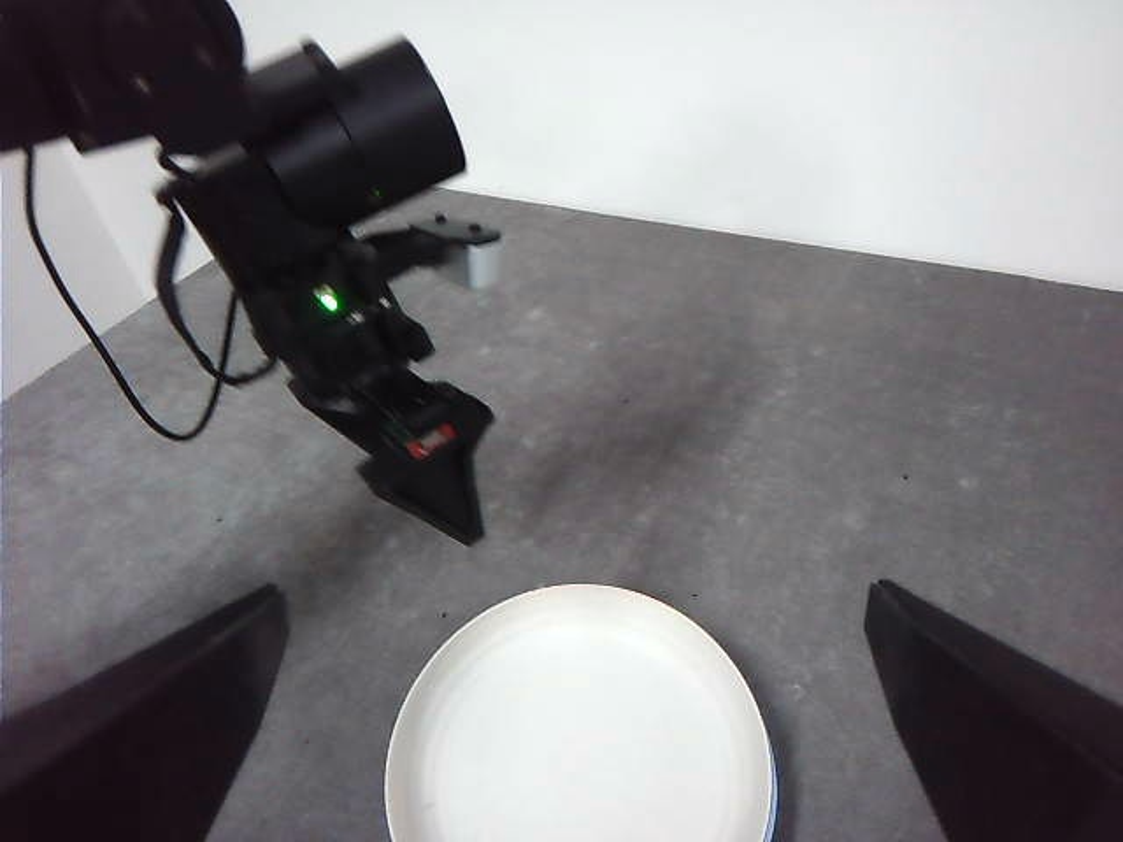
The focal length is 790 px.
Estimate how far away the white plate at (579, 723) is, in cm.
44.6
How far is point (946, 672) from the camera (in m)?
0.099
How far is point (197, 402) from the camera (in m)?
0.731
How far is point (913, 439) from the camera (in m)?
0.599
